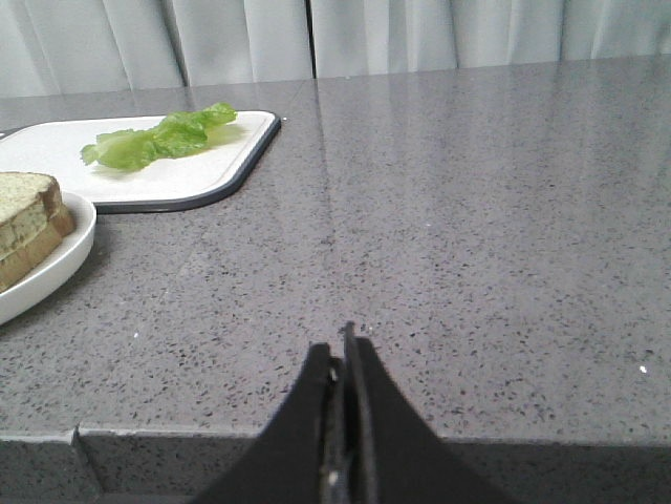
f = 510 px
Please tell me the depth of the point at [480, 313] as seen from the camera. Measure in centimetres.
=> Looks like 24.5 centimetres.
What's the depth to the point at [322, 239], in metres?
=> About 0.321 metres from the camera.
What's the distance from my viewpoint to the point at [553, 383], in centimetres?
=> About 20.4 centimetres.
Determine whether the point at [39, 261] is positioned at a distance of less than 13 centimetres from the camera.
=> No.
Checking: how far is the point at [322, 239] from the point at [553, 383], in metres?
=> It comes to 0.160 metres.
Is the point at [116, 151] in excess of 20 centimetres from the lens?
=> Yes.
